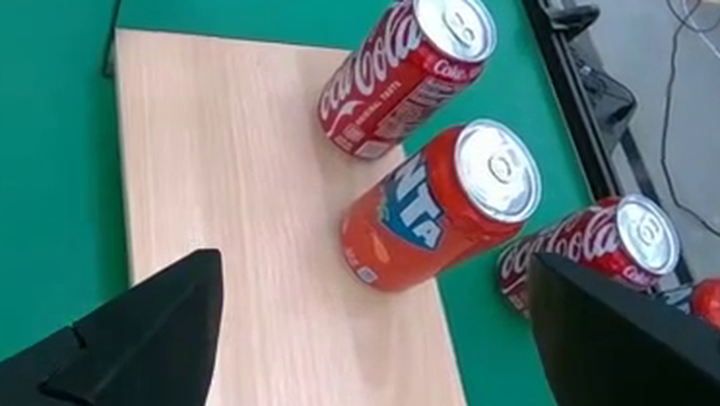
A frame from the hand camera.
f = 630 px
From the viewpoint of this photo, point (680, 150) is 2218 millimeters away.
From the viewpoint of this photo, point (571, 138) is 629 millimeters away.
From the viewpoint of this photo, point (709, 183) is 2219 millimeters away.
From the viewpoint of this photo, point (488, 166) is 321 millimeters away.
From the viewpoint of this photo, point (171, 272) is 93 millimeters away.
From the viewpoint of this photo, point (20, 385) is 60 millimeters away.
